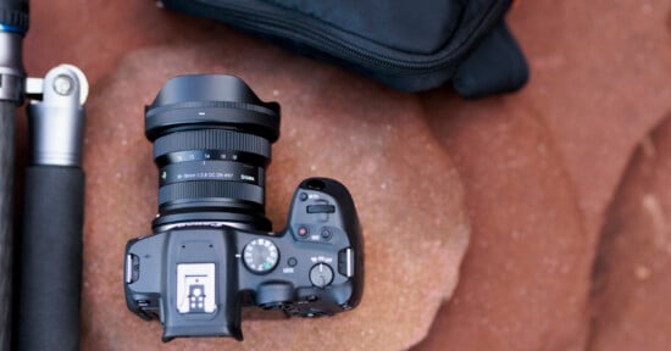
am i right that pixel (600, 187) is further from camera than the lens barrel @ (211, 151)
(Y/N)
Y

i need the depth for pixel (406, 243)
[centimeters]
88.9 centimeters

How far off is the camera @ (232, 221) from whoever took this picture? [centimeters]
78.9 centimeters

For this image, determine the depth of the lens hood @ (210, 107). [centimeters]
78.7 centimeters

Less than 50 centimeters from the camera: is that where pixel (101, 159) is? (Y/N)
N

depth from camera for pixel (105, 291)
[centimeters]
86.6 centimeters

